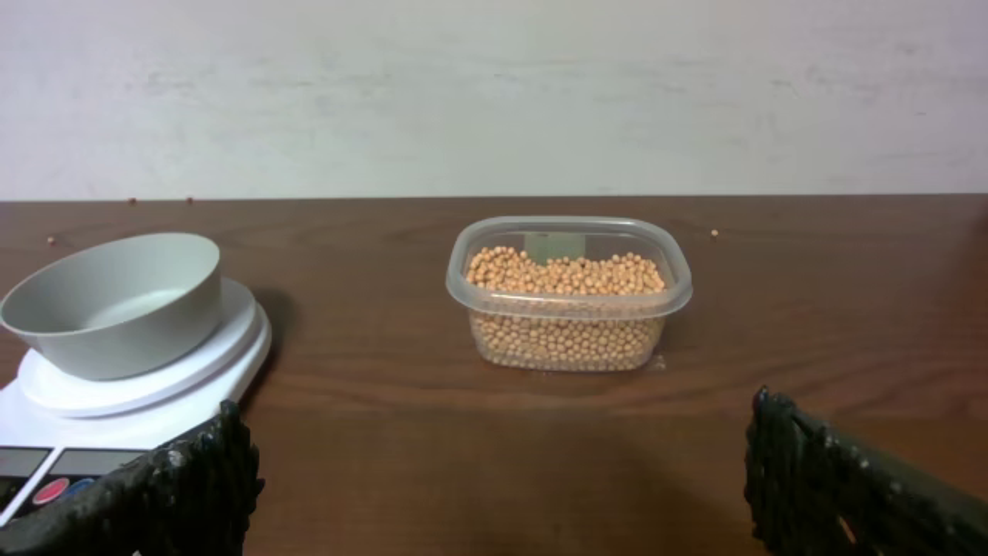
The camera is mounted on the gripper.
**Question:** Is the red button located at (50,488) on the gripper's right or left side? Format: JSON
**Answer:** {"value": "left"}

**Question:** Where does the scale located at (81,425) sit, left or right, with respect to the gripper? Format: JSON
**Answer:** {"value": "left"}

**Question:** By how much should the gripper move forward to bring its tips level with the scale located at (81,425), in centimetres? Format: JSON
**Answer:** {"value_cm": 15.8}

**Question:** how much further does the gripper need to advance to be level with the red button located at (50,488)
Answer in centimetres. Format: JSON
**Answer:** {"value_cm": 11.9}

